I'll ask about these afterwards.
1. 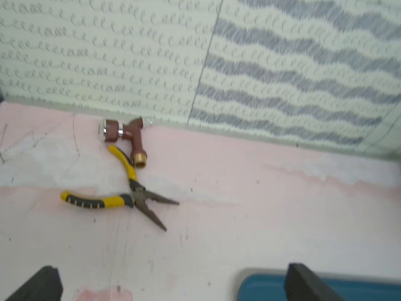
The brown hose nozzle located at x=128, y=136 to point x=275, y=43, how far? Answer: ~284 mm
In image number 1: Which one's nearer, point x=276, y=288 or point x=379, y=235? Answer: point x=276, y=288
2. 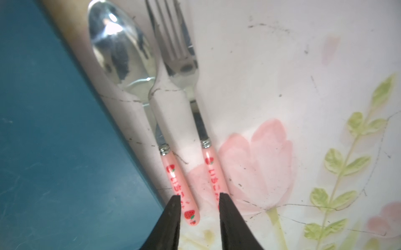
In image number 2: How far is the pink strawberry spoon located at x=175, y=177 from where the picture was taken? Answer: ~120 mm
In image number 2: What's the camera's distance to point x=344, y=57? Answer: ~113 mm
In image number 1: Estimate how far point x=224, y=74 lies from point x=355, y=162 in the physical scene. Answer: ~341 mm
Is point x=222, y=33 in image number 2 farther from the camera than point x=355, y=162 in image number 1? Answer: no
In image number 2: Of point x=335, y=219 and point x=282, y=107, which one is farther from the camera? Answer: point x=335, y=219
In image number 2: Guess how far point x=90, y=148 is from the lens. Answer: ~114 mm
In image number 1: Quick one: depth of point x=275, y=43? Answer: ~405 mm
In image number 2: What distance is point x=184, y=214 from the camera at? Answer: ~136 mm
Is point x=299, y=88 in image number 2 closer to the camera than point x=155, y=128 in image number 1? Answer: yes
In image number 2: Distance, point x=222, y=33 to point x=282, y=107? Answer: ~75 mm
